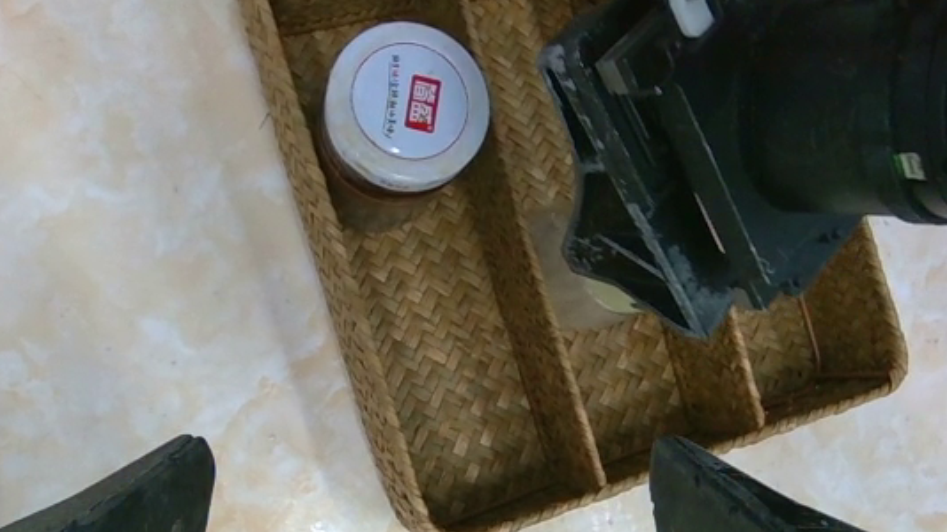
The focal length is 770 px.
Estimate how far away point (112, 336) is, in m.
0.348
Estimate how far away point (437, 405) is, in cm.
38.0
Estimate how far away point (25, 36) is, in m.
0.345
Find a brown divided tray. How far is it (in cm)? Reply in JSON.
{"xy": [516, 412], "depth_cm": 38.9}
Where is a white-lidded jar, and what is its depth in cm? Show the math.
Position in the image: (406, 89)
Opposite edges: (337, 60), (446, 182)
Apparent span = √((446 − 337)² + (182 − 60)²) = 164 px
Real span ≈ 5.9 cm
Distance = focal length × real span ÷ apparent span = 770 × 5.9 ÷ 164 = 27.7 cm
